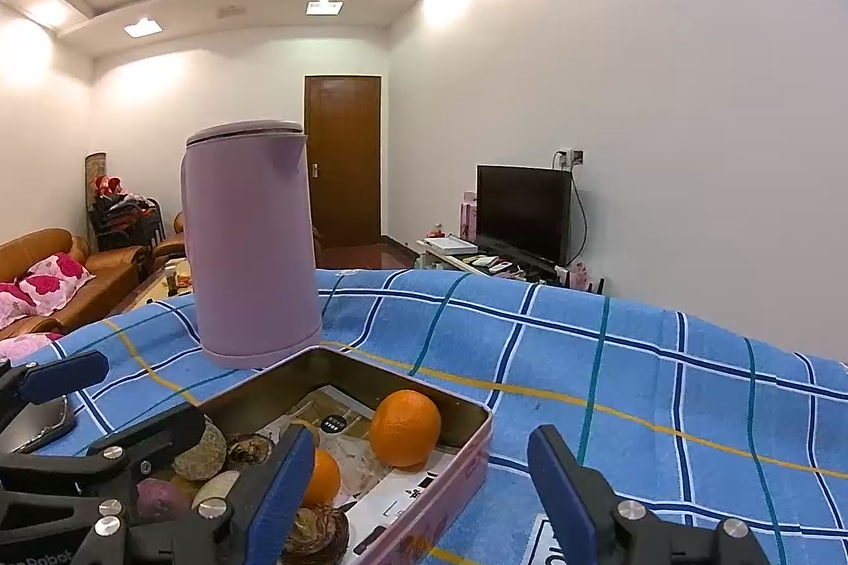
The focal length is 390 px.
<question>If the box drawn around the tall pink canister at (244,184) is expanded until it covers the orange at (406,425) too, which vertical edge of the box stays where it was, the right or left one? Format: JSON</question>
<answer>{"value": "left"}</answer>
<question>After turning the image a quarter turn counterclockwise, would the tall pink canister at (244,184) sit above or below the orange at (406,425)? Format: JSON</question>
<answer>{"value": "below"}</answer>
